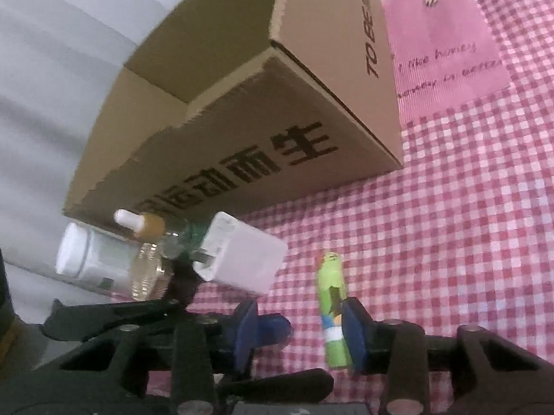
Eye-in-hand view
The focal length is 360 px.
1. Image-space vertical direction of the open cardboard box at (x=283, y=94) relative to the white charger plug: up or down?
up
2. Does the pink bear card appear to the left or to the right of the open cardboard box at (x=283, y=94) in the frame?
right
3. From the camera's view, to reach the pink bear card, which way must the white pill bottle travel horizontally?
right
4. Which horizontal direction in the frame leads the white charger plug to the white pill bottle?
left
5. Would the gripper, opening to 0.03 m, be too small for the white charger plug? (yes/no)
yes
6. Image question: is the white pill bottle up or down from the open cardboard box at (x=283, y=94)?
down
7. Tell me: is the white pill bottle closer to or farther from the camera than the open cardboard box at (x=283, y=94)?
farther
